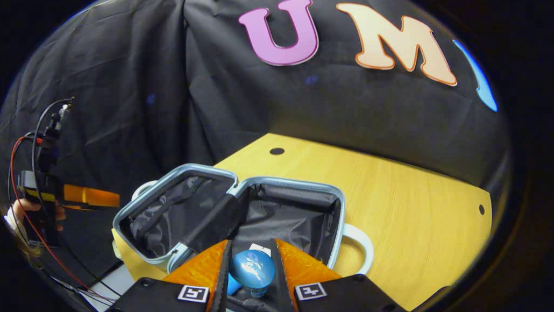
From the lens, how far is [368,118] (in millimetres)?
522

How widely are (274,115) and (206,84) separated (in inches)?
16.92

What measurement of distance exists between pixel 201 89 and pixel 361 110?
77.5 centimetres

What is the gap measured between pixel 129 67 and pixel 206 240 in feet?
2.853

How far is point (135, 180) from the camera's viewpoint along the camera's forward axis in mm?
661

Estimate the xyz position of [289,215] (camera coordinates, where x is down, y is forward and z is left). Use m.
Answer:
(0.148, 0.358, -0.031)

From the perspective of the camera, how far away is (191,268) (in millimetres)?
75

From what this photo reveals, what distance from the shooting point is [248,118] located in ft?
2.649

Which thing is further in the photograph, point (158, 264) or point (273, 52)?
point (273, 52)

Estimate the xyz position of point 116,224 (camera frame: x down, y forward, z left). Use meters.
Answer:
(0.174, 0.237, 0.361)

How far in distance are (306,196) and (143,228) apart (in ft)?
1.248

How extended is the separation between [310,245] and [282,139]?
56.2 centimetres

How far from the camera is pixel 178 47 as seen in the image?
657mm

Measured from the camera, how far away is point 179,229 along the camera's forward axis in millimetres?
287

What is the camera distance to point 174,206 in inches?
13.85

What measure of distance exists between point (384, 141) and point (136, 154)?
3.516 feet

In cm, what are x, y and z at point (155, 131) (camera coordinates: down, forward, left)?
(-15.2, 70.4, 60.1)

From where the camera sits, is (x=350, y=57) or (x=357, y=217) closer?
(x=357, y=217)

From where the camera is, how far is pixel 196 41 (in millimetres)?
664

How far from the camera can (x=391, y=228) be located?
11.99 inches

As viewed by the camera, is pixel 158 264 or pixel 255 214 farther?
pixel 255 214

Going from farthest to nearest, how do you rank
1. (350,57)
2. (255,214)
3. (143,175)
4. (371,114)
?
(143,175) > (371,114) > (350,57) > (255,214)

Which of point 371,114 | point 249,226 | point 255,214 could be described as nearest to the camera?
point 249,226
